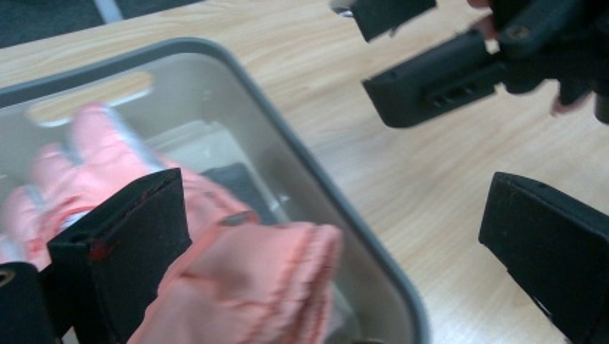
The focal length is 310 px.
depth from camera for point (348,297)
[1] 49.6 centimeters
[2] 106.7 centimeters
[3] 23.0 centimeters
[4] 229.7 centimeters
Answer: 3
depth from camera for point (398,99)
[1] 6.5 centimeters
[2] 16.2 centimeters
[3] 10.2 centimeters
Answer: 3
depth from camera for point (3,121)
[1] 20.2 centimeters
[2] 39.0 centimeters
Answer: 1
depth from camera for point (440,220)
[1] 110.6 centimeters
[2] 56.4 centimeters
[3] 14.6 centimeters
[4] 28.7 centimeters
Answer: 4
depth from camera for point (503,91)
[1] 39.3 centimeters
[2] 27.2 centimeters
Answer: 1
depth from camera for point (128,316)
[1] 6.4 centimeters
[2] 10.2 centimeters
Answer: 1
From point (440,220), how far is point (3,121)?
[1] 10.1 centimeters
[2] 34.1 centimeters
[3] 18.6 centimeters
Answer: 2
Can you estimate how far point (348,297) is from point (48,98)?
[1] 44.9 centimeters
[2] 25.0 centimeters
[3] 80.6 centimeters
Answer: 2
